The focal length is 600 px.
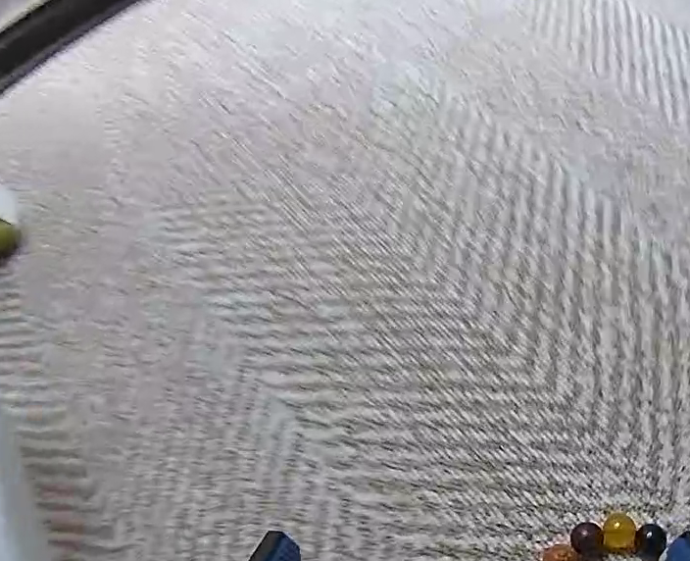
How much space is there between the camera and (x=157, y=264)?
0.263 metres

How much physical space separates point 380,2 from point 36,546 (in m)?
0.352

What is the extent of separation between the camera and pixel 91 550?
0.626 ft

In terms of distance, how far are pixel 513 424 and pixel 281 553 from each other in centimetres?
10.5

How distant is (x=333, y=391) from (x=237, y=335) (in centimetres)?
4.7

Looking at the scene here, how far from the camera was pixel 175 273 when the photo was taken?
257 mm

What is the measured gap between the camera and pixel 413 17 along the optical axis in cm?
34.9

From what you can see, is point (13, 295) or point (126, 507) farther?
point (13, 295)

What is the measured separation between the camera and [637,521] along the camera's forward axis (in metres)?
0.158

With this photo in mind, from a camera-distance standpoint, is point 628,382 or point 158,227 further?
point 158,227

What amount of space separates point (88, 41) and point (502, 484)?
455 millimetres

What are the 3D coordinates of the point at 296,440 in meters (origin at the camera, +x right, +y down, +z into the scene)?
(-0.017, 0.053, 0.199)

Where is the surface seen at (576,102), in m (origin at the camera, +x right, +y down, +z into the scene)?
(0.110, -0.092, 0.276)

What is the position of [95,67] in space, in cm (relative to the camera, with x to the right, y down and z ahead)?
(-18.9, -16.1, 40.3)

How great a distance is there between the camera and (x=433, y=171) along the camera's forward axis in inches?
10.31

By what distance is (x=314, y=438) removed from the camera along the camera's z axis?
198 millimetres

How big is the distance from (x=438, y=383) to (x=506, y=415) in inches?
1.00

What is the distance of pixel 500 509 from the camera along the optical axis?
0.171 metres

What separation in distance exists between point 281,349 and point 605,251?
0.423 ft

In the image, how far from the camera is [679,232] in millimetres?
218

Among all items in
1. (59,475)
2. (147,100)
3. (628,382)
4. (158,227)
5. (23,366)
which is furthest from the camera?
(147,100)

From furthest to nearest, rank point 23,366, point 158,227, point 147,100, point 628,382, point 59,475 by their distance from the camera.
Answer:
point 147,100 → point 158,227 → point 23,366 → point 59,475 → point 628,382

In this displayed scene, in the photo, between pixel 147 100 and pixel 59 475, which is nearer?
pixel 59 475
